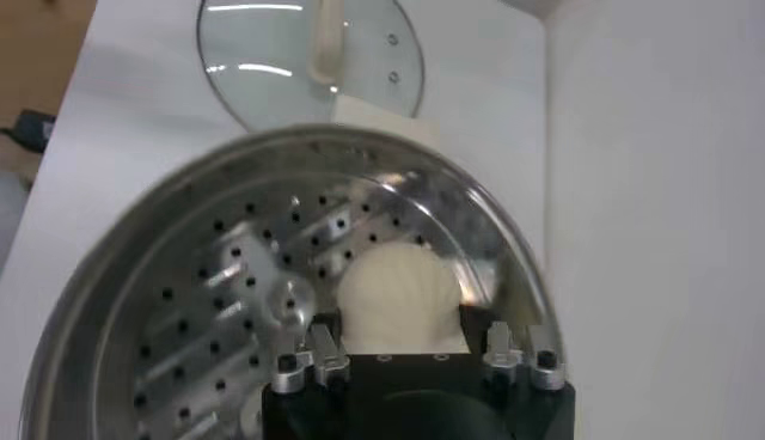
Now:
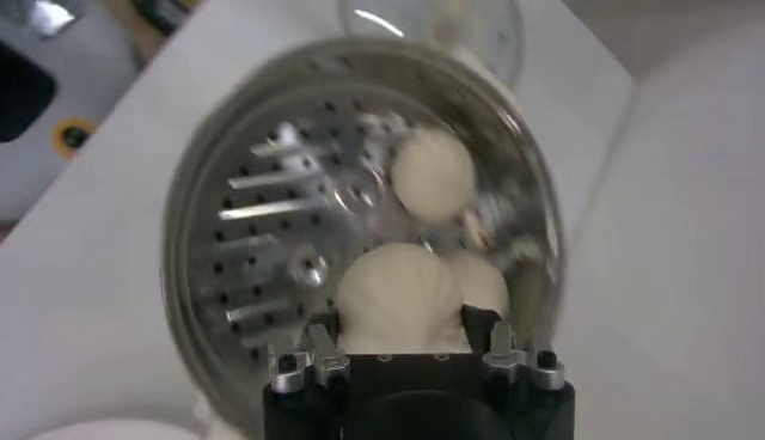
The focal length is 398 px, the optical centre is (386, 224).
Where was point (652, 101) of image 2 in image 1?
[567, 41]
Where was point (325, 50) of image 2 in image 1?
[169, 190]
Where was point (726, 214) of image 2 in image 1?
[690, 141]
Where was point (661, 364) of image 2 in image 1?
[691, 328]
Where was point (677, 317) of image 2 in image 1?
[686, 271]
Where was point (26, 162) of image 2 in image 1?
out of view
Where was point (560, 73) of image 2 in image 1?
[465, 52]
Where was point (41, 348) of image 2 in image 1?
out of view
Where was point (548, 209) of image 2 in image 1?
[507, 237]
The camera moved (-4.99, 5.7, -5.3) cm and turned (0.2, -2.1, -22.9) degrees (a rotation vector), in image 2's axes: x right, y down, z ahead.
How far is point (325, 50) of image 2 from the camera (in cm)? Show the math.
Same point in image 1: (169, 190)
Lens distortion: small
With the camera's turn undone = (169, 190) rotated by (-0.2, 2.1, 22.9) degrees = (217, 115)
Disparity in x = 217 − 325 = -108 px
Pixels from centre = 217 − 386 = -169 px
Depth = (focal length × move right − pixels from centre × move ahead) / disparity = (398 × (-4.99) − (-169) × (-5.3)) / (-108) = (-1986.02 − 895.7) / (-108) = -2881.72 / (-108) = 26.7 cm
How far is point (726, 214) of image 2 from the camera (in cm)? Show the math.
Same point in image 1: (690, 141)
Lens distortion: small
With the camera's turn undone = (690, 141) rotated by (-0.2, 2.1, 22.9) degrees = (722, 271)
Disparity in y = 271 − 214 = 57 px
Pixels from centre = 271 − 224 = 47 px
Depth = (focal length × move down − pixels from centre × move ahead) / disparity = (398 × 5.7 − 47 × (-5.3)) / 57 = (2268.6 − (-249.1)) / 57 = 2517.7 / 57 = 44.2 cm
